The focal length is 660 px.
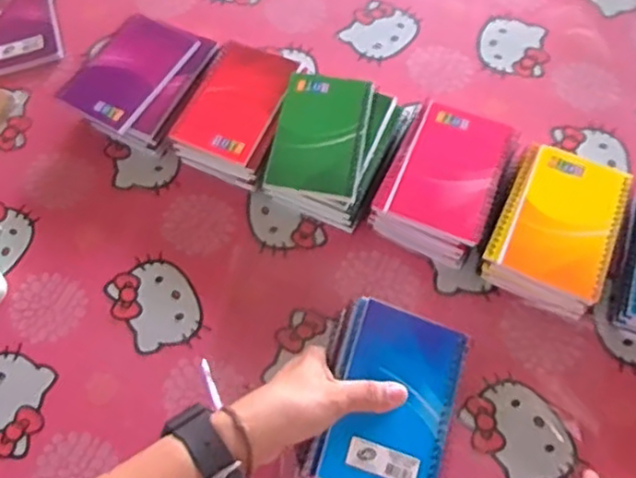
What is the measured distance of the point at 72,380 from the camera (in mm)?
550

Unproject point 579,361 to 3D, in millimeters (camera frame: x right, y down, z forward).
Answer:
(217, 101, 570)

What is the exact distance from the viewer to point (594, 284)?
0.551 meters

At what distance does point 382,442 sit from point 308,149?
26.5cm

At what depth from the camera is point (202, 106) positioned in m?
0.627

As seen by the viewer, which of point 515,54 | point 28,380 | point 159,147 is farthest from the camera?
point 515,54

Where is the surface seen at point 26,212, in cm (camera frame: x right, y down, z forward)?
(-27.6, -2.5, 60.9)

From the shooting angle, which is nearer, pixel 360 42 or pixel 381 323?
pixel 381 323

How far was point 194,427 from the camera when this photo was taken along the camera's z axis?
1.394 ft

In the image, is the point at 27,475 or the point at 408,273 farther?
the point at 408,273

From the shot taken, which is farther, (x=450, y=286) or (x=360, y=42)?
(x=360, y=42)

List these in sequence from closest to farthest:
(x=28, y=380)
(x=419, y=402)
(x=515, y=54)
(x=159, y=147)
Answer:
(x=419, y=402), (x=28, y=380), (x=159, y=147), (x=515, y=54)

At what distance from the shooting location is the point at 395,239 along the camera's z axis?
599mm

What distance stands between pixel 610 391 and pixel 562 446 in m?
0.064

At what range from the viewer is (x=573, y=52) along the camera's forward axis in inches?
28.07

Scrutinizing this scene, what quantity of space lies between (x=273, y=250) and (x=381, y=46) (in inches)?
10.46

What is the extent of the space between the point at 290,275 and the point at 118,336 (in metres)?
0.159

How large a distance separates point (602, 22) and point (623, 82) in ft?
0.277

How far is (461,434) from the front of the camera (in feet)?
1.778

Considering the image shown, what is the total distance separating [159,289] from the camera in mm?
586

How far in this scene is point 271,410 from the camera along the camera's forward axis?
0.437 meters

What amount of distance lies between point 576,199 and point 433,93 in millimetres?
187

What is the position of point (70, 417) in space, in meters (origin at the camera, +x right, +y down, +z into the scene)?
(-0.203, 0.146, 0.537)
